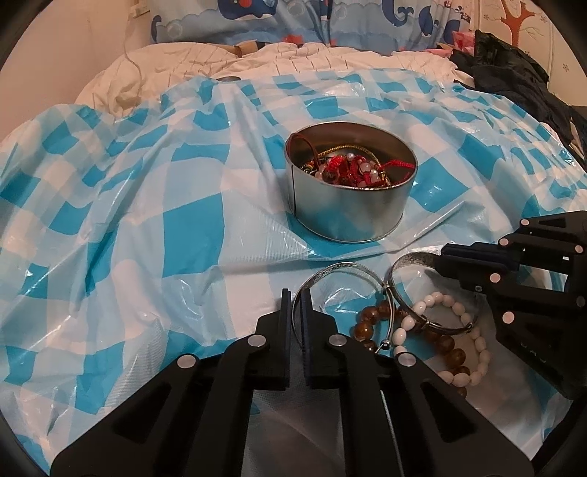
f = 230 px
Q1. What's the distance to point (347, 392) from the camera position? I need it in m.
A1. 0.055 meters

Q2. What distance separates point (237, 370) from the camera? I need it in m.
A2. 0.062 meters

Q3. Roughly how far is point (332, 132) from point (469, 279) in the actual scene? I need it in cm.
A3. 15.9 centimeters

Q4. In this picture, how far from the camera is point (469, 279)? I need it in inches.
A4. 4.1 inches

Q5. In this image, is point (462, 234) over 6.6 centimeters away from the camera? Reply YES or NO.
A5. YES

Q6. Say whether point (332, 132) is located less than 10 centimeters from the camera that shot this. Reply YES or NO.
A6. NO

